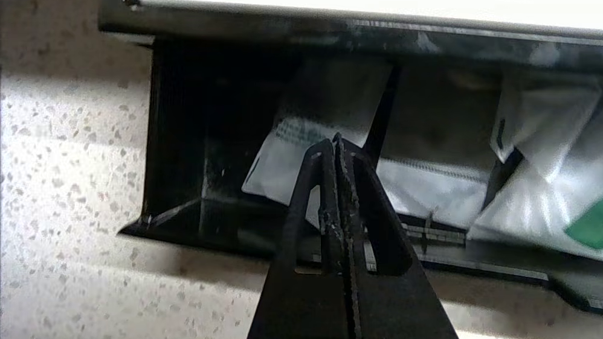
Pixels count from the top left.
[request] Say the depth of pixel (454, 168). I need it in centimeters. Number only.
[reply] 13.7
[request] Say the depth of pixel (143, 142). I need it in centimeters. Number only.
[reply] 17.4
[request] Say the depth of pixel (200, 199). I need it in centimeters. Number only.
[reply] 15.2
[request] Say the depth of pixel (21, 315). I need it in centimeters. Number only.
[reply] 19.2
[request] Say the depth of pixel (211, 265). I need it in centimeters. Number only.
[reply] 17.5
[request] Say the depth of pixel (170, 175). I need it in centimeters. Number only.
[reply] 12.9
[request] What's the distance from my viewpoint to pixel (518, 218) in centimeters? Number only.
[reply] 12.5
[request] Checking: how far is pixel (21, 315) from pixel (211, 265) in centimeters? Number only.
[reply] 10.4
